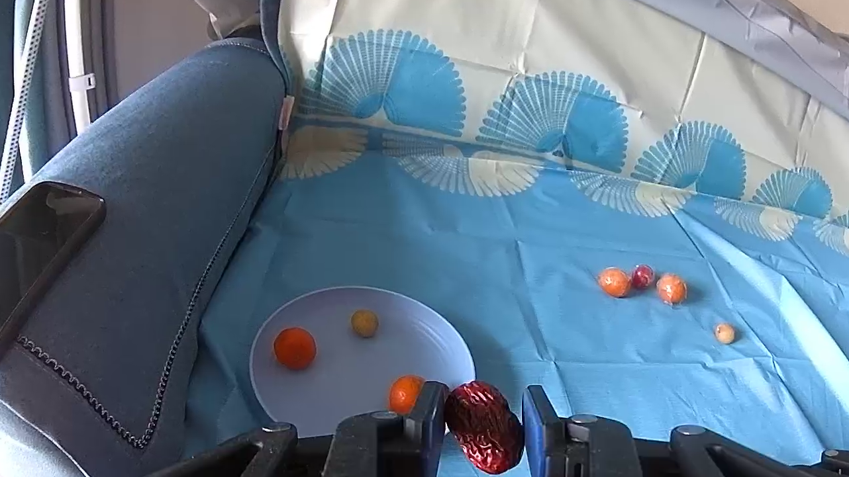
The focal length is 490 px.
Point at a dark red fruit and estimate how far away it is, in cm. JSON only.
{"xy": [491, 435], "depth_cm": 13.1}
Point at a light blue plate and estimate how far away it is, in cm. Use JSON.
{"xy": [351, 376], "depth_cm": 42.4}
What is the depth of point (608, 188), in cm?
83.5
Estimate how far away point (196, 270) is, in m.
0.401
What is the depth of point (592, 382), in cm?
48.9
